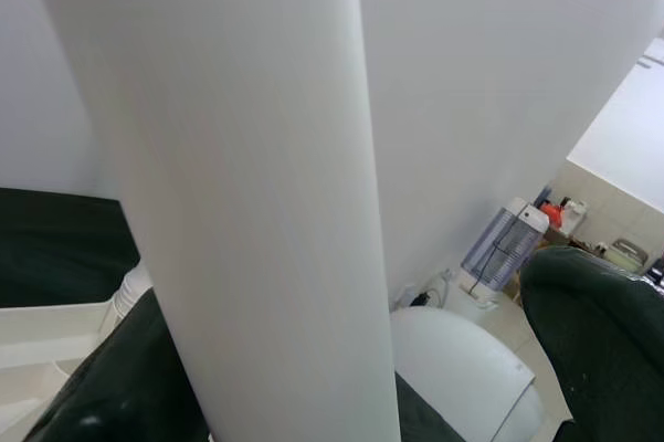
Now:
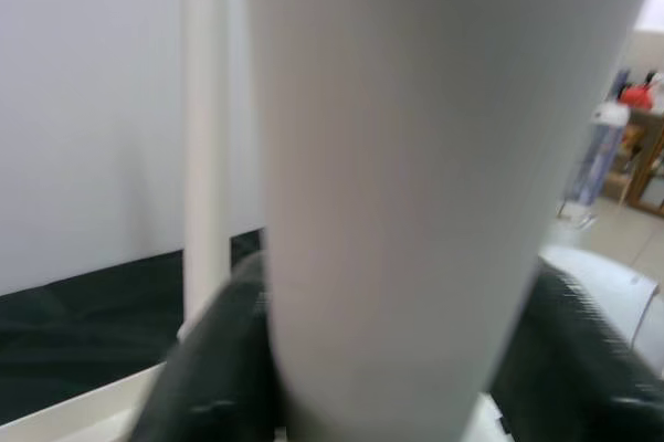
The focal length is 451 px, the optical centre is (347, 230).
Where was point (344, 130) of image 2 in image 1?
out of view
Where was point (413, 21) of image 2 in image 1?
out of view
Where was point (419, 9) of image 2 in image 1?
out of view
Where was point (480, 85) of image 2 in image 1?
out of view
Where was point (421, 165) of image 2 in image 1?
out of view
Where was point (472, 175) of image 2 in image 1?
out of view
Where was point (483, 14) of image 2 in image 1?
out of view
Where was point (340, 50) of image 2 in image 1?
out of view
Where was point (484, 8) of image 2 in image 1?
out of view
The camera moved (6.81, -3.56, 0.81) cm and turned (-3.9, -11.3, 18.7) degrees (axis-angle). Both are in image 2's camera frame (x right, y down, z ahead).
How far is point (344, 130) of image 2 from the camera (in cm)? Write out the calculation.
Match in image 1: out of view, so can't triangulate
Depth ≈ 5.4 cm
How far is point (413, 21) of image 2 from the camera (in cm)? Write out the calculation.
Match in image 1: out of view, so can't triangulate
Depth ≈ 4.7 cm
